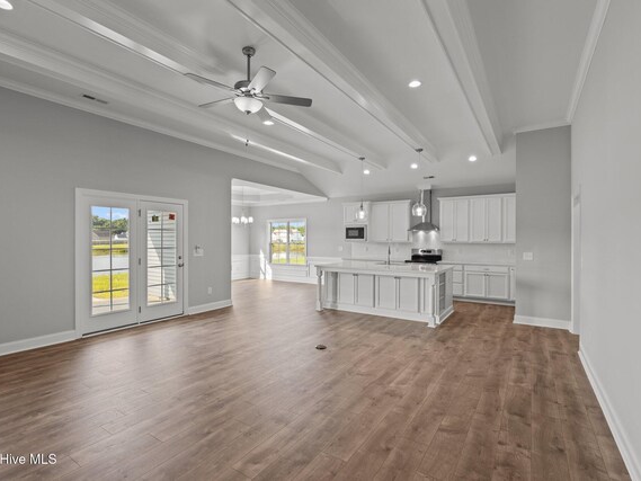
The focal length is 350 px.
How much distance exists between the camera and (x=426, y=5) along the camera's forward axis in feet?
7.82

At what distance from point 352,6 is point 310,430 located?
10.3 ft

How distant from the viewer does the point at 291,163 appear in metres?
8.20

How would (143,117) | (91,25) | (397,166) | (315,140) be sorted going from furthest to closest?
(397,166)
(315,140)
(143,117)
(91,25)

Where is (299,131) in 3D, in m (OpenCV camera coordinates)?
(-0.34, -1.71, 5.40)

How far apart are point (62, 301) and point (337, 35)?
4579 millimetres

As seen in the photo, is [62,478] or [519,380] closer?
[62,478]

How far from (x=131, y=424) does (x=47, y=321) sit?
2737 millimetres

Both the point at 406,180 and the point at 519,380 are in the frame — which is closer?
the point at 519,380

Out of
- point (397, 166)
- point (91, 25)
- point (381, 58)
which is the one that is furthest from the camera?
point (397, 166)

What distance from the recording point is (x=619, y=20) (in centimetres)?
238

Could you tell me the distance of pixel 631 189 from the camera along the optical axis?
2.07m

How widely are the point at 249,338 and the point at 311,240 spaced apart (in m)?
6.50

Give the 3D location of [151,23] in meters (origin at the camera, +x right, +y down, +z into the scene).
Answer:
(-1.40, -1.80, 2.84)

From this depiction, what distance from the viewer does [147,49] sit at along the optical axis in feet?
9.68

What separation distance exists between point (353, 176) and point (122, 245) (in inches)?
220

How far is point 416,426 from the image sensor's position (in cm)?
254

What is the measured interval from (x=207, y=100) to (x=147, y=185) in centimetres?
186

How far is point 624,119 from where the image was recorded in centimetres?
223

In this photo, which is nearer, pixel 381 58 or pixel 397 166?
pixel 381 58

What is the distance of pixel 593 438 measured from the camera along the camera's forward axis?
241 cm

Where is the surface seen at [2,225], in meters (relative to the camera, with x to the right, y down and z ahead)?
(-3.66, -0.17, 3.92)

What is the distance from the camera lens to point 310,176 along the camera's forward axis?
30.7 feet
